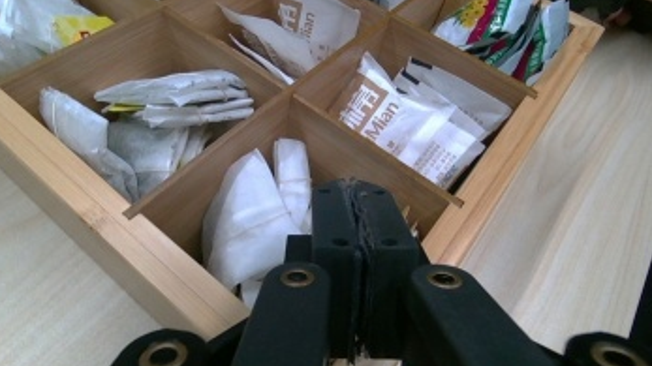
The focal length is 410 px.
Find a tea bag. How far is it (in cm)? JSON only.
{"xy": [77, 124], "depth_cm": 13.1}
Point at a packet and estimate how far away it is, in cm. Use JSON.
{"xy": [314, 15], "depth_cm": 19.7}
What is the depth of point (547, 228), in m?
0.221
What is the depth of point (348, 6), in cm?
18.6
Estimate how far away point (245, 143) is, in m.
0.141
